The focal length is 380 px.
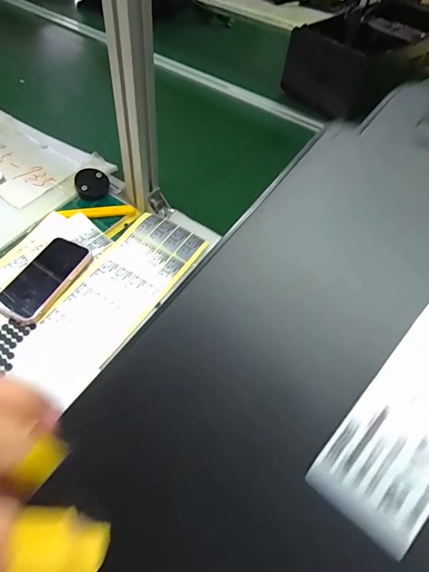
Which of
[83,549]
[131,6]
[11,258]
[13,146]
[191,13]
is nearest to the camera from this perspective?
[83,549]

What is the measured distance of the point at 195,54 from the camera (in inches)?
46.13

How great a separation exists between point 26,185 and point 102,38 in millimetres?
712

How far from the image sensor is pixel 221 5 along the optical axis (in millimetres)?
1223

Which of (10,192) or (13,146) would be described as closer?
(10,192)

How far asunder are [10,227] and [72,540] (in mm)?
608

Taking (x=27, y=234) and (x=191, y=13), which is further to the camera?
(x=191, y=13)

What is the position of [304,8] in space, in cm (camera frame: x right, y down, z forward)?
(28.9, -90.9, 128.6)

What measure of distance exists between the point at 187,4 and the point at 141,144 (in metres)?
0.83

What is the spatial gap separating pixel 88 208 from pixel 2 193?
159 mm

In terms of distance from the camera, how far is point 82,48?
1.12 m

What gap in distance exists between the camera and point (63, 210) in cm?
62.1

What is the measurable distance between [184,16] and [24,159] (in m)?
0.76

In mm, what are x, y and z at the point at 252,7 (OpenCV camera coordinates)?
(113, -868, 1211)

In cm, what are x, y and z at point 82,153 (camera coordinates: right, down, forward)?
(-24.9, -24.8, 69.4)

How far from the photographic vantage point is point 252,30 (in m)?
1.17

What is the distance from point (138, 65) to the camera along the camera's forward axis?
478 mm

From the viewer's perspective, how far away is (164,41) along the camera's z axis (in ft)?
3.69

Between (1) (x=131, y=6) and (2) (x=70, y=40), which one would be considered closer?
(1) (x=131, y=6)

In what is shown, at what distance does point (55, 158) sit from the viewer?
0.71 m

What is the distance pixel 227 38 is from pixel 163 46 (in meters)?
0.20

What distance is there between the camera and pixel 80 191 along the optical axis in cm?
64.0

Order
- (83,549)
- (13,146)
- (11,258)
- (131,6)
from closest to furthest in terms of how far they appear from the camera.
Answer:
(83,549), (131,6), (11,258), (13,146)
